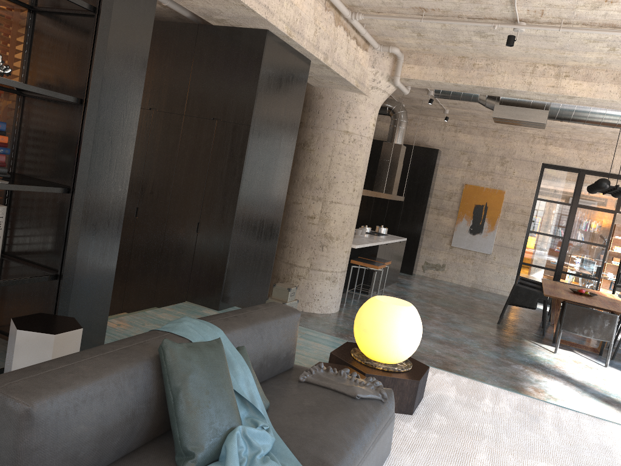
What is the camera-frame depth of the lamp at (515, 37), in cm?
520.5
